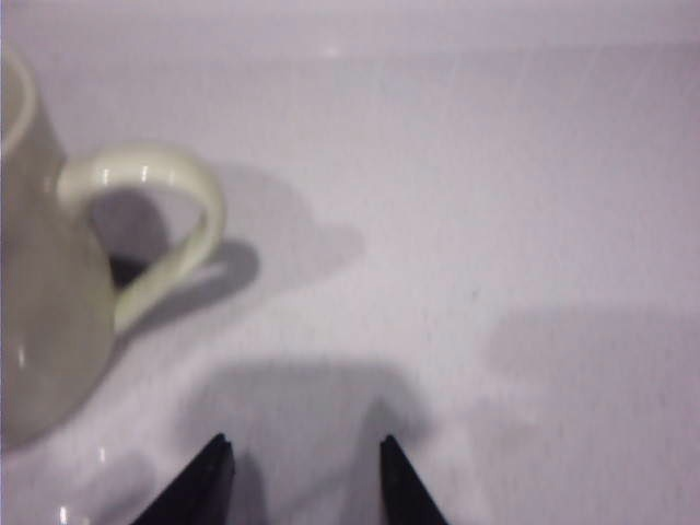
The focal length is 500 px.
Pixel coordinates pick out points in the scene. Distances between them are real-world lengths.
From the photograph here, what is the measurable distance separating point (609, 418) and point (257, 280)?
0.141 metres

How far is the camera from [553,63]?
0.354 metres

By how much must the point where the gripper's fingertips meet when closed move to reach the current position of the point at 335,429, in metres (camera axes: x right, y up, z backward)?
(0.002, -0.019, -0.070)

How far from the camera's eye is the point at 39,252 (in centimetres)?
11.9

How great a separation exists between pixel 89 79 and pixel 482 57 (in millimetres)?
252

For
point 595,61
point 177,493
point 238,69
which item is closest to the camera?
point 177,493

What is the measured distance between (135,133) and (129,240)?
0.246 ft

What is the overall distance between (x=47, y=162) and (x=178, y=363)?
85mm

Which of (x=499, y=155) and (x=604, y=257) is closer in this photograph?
(x=604, y=257)

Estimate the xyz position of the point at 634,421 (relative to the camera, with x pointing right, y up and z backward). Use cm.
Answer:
(9.8, -5.7, -17.6)

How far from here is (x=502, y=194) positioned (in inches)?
9.95

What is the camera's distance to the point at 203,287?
0.651 feet

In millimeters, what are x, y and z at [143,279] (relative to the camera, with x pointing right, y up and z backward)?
(-68, -6, -160)

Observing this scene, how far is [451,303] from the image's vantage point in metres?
0.204

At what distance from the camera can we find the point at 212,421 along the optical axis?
16.4cm

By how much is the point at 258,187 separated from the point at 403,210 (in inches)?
2.76

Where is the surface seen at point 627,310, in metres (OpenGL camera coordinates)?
(0.114, -0.021, -0.210)

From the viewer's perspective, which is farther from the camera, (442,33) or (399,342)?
(442,33)

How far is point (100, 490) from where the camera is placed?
5.81 inches

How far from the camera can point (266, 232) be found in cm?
22.0

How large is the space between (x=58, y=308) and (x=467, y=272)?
152mm

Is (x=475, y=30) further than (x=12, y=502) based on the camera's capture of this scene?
Yes

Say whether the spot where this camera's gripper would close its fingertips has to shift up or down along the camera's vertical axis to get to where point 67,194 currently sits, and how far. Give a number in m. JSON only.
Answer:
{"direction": "up", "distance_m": 0.053}

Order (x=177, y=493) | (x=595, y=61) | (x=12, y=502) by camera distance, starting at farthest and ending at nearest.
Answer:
(x=595, y=61) → (x=12, y=502) → (x=177, y=493)

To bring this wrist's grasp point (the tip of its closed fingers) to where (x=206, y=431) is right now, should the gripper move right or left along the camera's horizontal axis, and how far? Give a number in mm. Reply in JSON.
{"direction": "left", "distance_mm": 40}

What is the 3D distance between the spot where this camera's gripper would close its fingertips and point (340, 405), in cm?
7.7

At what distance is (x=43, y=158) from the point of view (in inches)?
4.45
